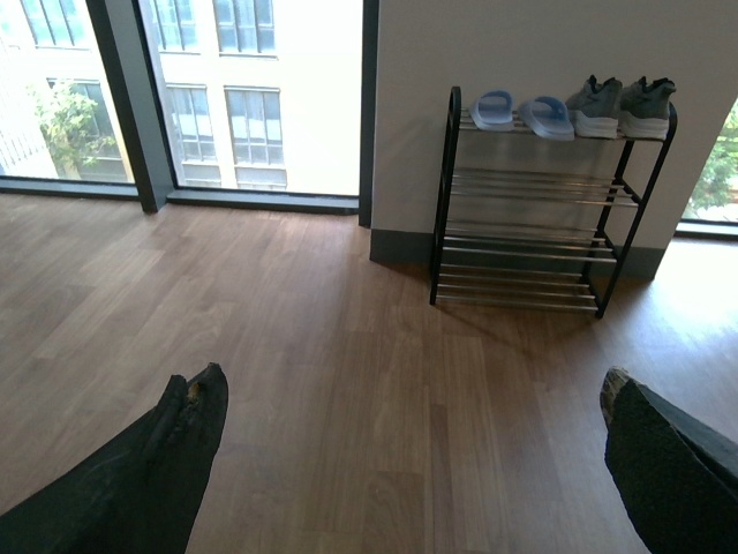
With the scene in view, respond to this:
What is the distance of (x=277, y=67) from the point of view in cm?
160.3

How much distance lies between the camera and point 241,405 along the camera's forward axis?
2.998ft

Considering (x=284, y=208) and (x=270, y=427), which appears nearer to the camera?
(x=270, y=427)

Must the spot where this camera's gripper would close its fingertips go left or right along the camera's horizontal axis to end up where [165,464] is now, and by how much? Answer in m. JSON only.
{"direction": "left", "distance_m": 0.042}

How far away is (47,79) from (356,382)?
5.593 ft

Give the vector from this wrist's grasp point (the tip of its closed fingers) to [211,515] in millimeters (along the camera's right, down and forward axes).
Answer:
(-260, 350, 629)

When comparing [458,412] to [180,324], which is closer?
[458,412]

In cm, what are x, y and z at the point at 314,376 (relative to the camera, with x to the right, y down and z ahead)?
(-11.6, 20.0, 98.3)

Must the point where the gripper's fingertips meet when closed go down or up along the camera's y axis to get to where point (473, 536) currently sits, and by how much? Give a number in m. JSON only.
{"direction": "down", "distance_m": 0.372}

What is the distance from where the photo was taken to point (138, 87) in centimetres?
155.6

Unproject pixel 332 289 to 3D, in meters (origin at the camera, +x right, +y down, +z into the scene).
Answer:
(-0.099, 0.016, 1.265)

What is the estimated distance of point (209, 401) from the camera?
89 mm

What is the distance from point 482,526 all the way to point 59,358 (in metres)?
0.949

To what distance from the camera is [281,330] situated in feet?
3.653

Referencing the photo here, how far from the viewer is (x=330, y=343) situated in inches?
42.25

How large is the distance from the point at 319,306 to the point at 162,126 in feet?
3.362

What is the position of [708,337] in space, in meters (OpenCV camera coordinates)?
(0.827, 0.133, 1.109)

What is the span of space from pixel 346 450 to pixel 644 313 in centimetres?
86.6

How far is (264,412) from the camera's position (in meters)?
0.901

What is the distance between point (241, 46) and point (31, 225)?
95.4 centimetres

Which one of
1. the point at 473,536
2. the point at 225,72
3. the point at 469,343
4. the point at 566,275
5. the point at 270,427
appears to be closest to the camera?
the point at 473,536

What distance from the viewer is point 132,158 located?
163.2 cm

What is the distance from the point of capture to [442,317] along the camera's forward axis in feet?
3.793

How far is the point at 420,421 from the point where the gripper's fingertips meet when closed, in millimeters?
828

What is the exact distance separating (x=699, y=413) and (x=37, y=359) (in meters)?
1.414

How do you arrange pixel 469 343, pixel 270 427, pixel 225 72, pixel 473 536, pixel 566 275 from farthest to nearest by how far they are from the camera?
pixel 225 72 > pixel 566 275 > pixel 469 343 > pixel 270 427 > pixel 473 536
